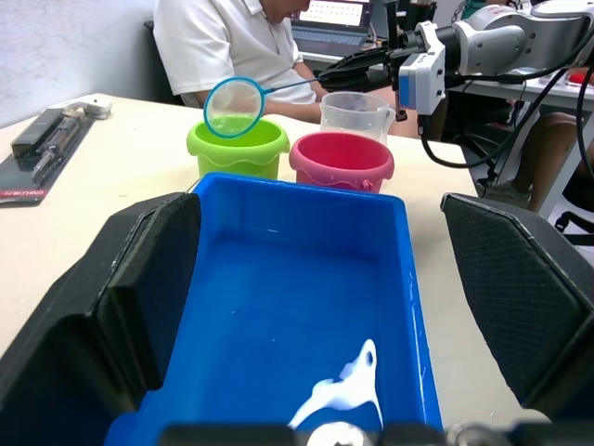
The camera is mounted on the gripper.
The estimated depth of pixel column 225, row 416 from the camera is 8 inches.
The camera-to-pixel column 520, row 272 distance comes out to 3 inches.
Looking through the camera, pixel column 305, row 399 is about 9 inches away.
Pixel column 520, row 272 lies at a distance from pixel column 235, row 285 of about 10 inches.
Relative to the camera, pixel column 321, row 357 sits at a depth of 10 inches.
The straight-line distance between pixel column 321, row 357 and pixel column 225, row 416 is 3 inches.
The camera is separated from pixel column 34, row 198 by 17 inches.
